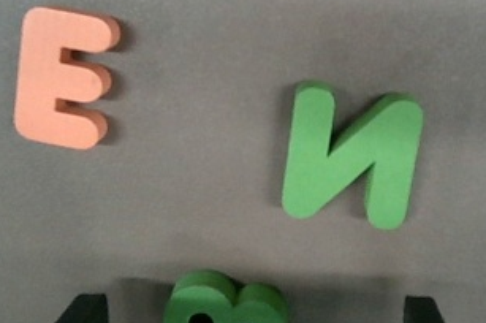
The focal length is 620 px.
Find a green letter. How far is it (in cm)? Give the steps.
Position in the image: (380, 141)
Edges: (288, 147), (413, 164)
Apparent size = sqrt((413 - 288)**2 + (164 - 147)**2) = 126 px
Physical size ~ 2.9 cm
Depth = focal length * physical size / apparent size = 620 * 2.9 / 126 = 14.3 cm
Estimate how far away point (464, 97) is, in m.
0.15
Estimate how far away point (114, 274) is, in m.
0.16
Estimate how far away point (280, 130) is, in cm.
15.0
